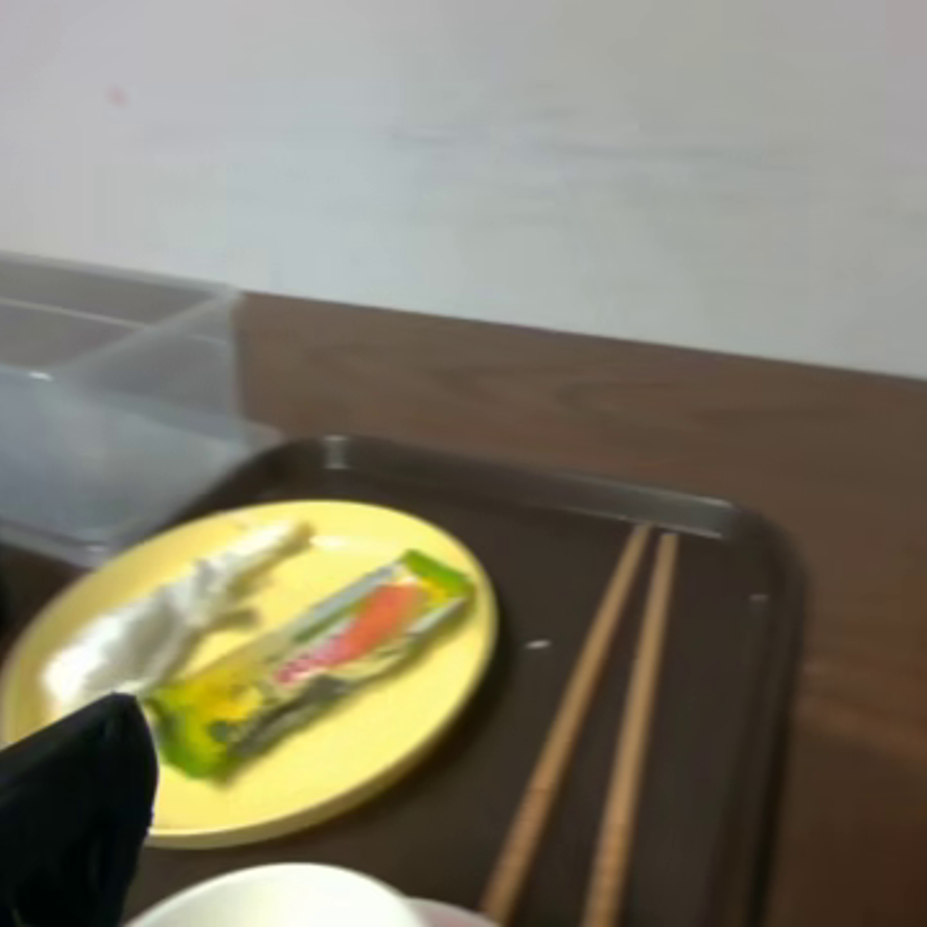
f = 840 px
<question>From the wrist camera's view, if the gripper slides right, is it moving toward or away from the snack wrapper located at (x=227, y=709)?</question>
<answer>Away from</answer>
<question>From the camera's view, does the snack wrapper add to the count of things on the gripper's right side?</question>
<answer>No</answer>
